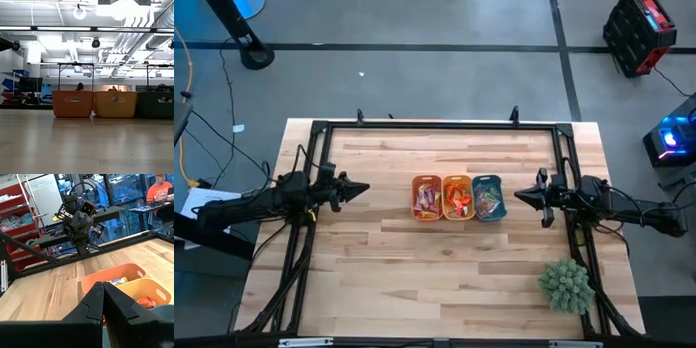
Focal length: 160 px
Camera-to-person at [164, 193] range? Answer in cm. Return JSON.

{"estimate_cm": 253}

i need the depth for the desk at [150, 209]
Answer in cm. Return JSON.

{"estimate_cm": 219}

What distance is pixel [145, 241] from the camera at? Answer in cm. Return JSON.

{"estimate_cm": 76}

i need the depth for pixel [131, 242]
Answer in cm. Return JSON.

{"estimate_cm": 76}

